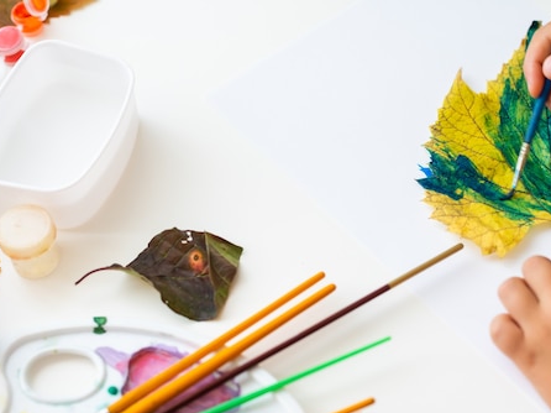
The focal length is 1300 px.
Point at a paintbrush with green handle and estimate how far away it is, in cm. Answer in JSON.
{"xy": [229, 406], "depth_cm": 60.9}
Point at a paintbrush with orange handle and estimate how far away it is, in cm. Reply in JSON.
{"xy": [163, 393], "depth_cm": 60.8}
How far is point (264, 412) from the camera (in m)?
0.617
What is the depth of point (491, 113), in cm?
73.4
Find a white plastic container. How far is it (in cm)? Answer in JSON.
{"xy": [54, 134], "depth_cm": 70.3}
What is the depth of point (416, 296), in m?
0.669
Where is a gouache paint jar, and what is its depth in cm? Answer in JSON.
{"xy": [29, 240], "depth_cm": 64.6}
